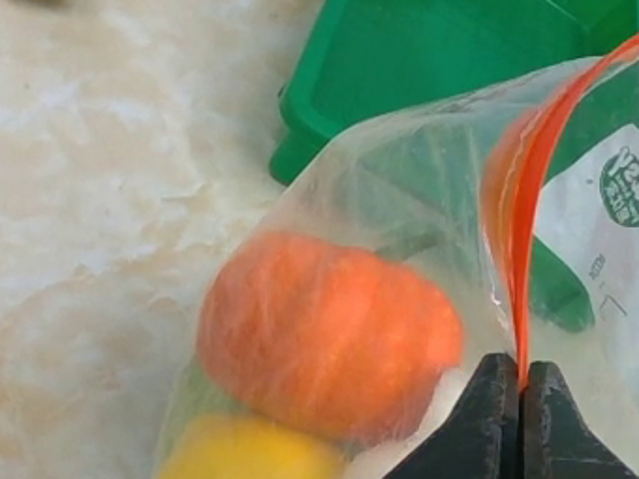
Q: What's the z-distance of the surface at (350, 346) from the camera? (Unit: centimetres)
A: 22.5
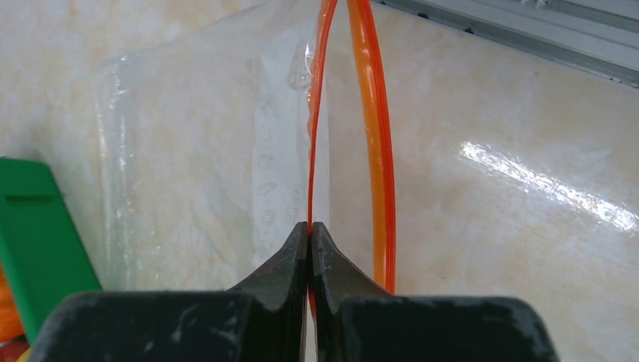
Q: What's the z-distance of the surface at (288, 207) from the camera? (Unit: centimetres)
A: 22.2
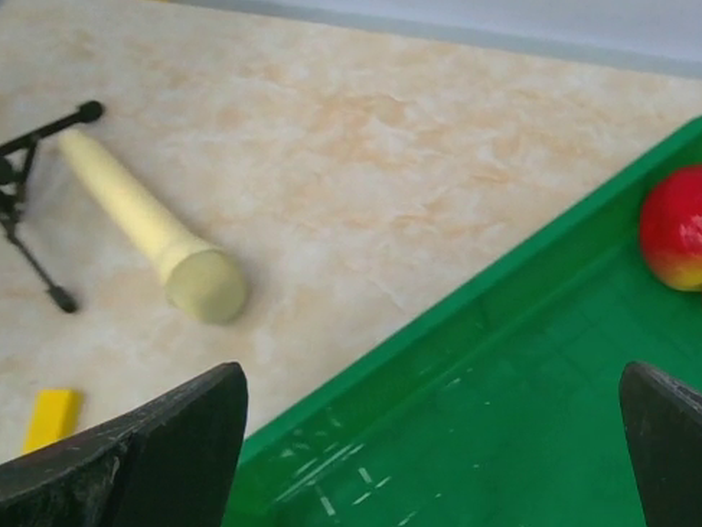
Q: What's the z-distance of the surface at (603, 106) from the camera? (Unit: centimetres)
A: 44.6
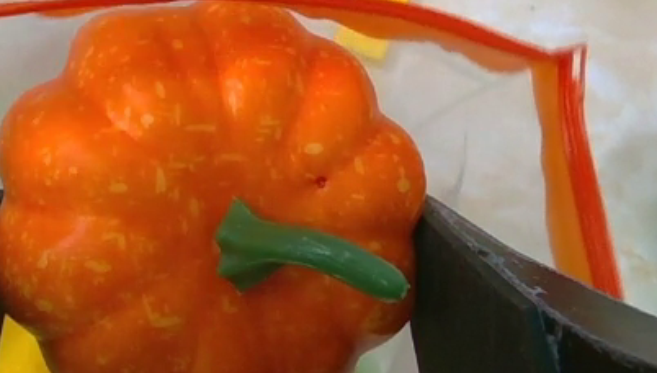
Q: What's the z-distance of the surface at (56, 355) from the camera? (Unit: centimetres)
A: 11.1
